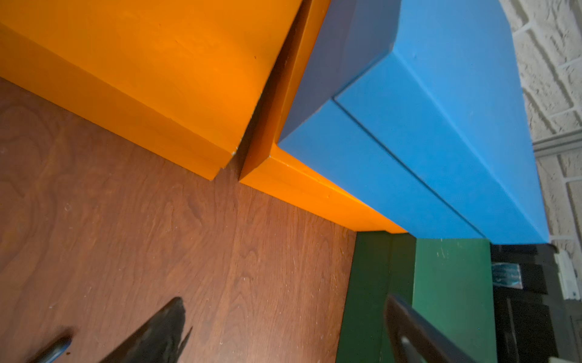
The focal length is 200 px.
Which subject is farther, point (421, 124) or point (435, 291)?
point (435, 291)

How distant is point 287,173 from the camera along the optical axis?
22.9cm

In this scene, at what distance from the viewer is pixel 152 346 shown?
0.231 ft

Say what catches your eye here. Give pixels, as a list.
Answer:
- black toolbox (519, 299)

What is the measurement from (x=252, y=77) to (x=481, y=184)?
217 mm

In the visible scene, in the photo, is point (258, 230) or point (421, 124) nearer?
point (421, 124)

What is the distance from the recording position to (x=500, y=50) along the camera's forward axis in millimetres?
209

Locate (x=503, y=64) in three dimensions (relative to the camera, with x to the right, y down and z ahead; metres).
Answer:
(0.217, -0.115, 0.204)

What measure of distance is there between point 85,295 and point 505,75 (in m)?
0.475

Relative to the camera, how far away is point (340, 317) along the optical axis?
0.351m

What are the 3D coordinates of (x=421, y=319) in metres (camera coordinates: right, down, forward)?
(0.049, 0.045, 0.074)

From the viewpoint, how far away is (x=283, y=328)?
30.1 cm

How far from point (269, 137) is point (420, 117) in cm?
14.2

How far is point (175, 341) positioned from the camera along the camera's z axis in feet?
0.278

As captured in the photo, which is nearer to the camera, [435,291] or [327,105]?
[327,105]

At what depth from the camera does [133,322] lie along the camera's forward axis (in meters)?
0.225

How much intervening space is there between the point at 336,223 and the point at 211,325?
24.6cm

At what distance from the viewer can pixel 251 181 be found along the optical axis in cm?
28.9
